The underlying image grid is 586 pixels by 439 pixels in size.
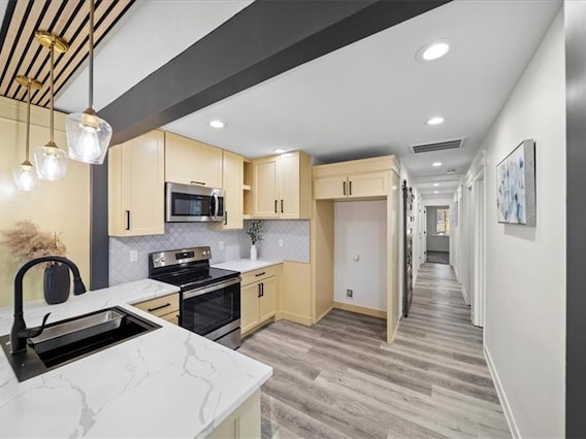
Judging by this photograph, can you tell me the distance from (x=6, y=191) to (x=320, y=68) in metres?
2.34

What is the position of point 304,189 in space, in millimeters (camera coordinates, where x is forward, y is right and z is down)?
(3462, 160, -425)

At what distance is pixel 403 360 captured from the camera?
8.86ft

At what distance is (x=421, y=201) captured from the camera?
27.0 ft

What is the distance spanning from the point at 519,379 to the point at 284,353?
6.60 feet

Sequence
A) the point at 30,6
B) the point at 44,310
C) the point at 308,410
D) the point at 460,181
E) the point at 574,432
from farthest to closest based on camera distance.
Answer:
the point at 460,181
the point at 308,410
the point at 44,310
the point at 30,6
the point at 574,432

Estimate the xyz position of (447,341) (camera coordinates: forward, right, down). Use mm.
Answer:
(3135, 1920, 1525)

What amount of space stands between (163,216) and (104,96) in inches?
45.8

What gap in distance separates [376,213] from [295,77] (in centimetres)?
281

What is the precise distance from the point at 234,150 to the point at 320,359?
2728 millimetres

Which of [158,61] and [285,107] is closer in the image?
[158,61]

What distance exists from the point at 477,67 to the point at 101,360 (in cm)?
252

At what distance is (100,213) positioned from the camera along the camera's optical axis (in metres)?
2.21

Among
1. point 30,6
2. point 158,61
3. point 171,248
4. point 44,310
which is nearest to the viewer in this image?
point 30,6

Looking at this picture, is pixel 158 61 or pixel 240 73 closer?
pixel 240 73

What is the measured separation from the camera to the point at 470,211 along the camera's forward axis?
421 centimetres

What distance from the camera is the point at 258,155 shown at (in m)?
3.54

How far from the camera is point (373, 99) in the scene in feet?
6.24

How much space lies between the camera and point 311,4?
858 mm

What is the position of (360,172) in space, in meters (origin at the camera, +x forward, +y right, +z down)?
(3.23, 0.87, -0.61)

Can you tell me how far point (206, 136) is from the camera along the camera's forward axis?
2721 mm

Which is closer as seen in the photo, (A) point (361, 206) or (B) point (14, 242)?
(B) point (14, 242)

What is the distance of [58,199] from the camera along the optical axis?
199cm
